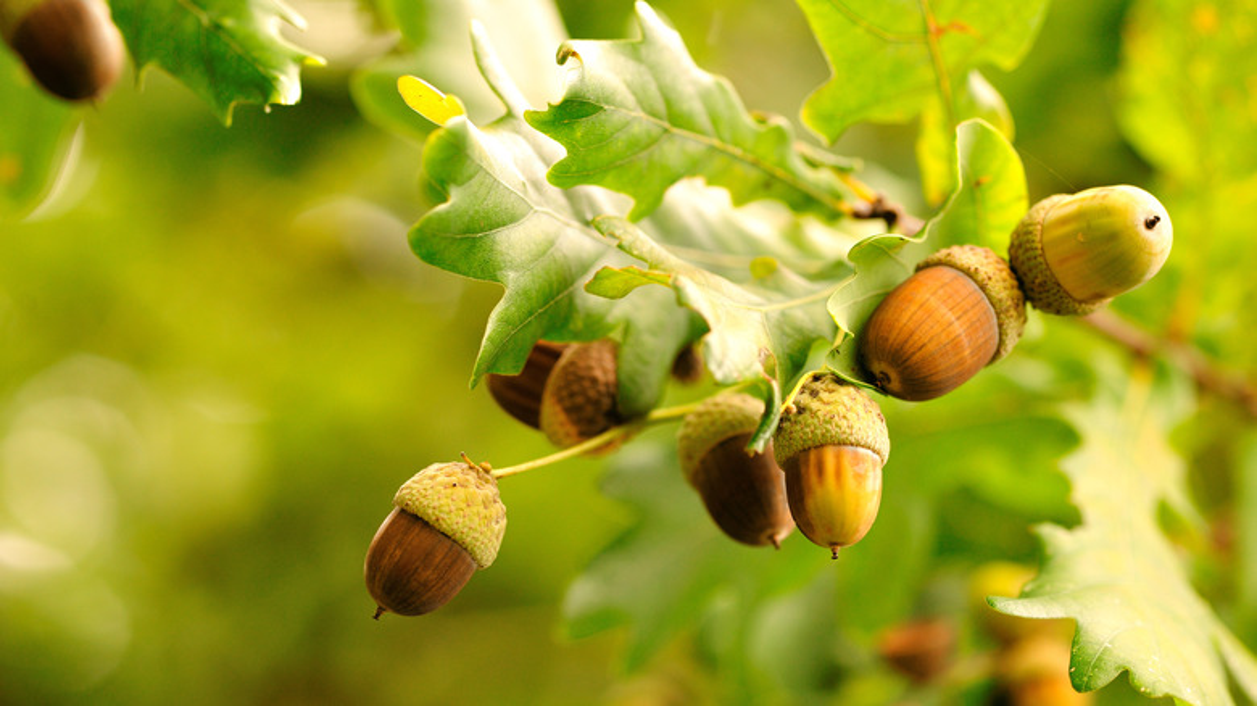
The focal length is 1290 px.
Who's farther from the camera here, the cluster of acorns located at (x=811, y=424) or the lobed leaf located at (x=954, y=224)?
It's the lobed leaf.
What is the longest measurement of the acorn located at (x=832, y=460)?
About 2.7 cm.
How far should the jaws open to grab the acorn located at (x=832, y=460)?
Looks like 1.6 cm.
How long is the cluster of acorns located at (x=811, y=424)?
I'd say 13.3 cm.
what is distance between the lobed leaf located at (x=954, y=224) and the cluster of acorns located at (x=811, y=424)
Approximately 5.2 cm.
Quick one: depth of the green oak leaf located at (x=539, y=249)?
It's about 20.4 cm away.
